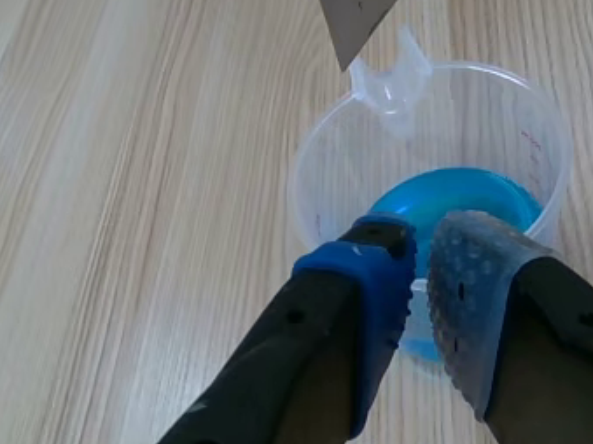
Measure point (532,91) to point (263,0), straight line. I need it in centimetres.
roughly 27.7 centimetres

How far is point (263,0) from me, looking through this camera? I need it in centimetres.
roughly 46.3 centimetres

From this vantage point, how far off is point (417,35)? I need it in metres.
roughly 0.393 metres

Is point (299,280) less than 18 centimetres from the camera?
yes

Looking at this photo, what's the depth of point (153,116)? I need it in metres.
roughly 0.429 metres

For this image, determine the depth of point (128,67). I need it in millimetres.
roughly 467 millimetres

